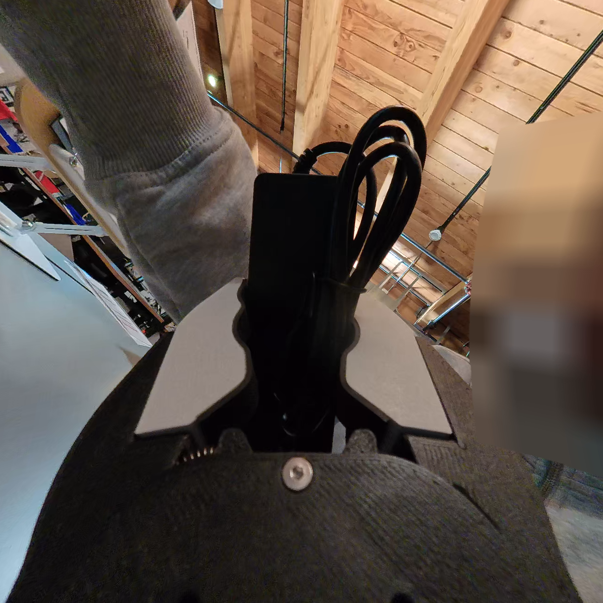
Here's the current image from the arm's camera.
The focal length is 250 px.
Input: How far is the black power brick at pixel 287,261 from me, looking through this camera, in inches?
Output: 4.2 inches.
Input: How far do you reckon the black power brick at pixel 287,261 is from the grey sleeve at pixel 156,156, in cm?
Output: 10.8 centimetres.
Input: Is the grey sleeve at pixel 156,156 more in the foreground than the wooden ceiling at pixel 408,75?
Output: Yes.
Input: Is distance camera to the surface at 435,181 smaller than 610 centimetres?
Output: Yes.
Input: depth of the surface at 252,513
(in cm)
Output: 4.5 centimetres.
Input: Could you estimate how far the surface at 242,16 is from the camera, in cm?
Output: 275.4 centimetres.
